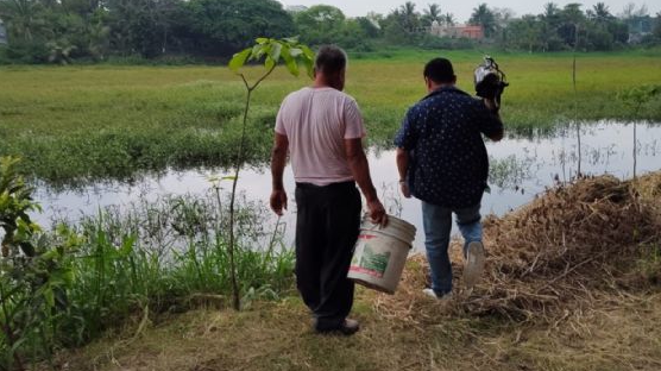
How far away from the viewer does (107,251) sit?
3.43 metres

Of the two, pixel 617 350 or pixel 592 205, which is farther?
pixel 592 205

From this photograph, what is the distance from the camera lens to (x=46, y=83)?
2150cm

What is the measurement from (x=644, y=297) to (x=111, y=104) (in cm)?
1434

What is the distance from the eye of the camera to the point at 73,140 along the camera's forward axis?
31.3 feet

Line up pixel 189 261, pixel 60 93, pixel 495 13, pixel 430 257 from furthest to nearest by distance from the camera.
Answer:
pixel 495 13 > pixel 60 93 > pixel 189 261 > pixel 430 257

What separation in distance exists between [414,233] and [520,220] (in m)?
1.86

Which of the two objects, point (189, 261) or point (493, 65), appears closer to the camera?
point (493, 65)

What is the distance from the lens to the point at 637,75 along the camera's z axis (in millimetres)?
20967

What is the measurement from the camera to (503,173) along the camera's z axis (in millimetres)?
8537

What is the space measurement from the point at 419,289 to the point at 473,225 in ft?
2.00

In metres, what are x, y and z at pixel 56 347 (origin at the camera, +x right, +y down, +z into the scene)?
(-1.41, 0.84, 3.02)

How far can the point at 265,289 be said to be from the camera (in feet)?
12.2

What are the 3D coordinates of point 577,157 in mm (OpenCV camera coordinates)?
(4271, -485, 9677)

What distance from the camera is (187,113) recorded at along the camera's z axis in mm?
13578

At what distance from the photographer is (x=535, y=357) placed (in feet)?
8.84

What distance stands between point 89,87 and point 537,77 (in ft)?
52.2

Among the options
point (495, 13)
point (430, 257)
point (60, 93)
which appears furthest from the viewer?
point (495, 13)

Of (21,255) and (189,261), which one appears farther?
(189,261)

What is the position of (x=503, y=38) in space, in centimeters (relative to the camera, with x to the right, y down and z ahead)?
(1457, -1235, 4760)

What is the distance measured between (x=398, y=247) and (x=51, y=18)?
43669 mm

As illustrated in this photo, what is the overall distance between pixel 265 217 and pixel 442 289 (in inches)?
140

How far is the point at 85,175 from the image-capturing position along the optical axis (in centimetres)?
849
